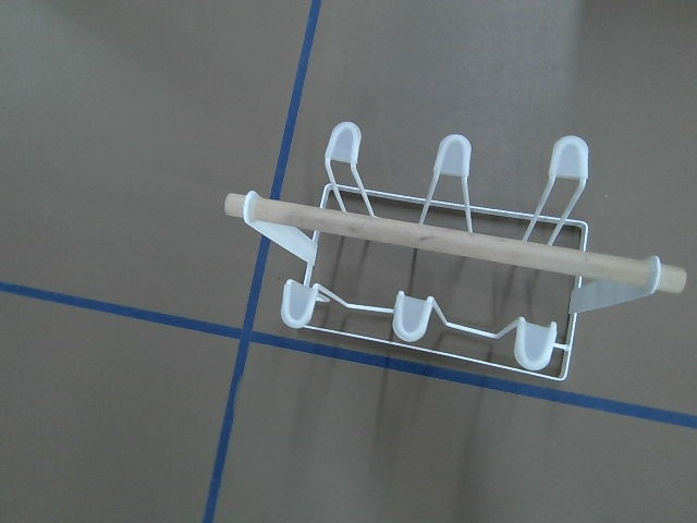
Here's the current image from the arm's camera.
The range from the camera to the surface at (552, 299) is 0.42 m.
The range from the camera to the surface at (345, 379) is 0.44 m.
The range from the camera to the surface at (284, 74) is 0.49 m.
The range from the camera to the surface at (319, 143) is 0.48 m.
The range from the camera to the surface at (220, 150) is 0.49 m.
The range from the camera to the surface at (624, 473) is 0.39 m.
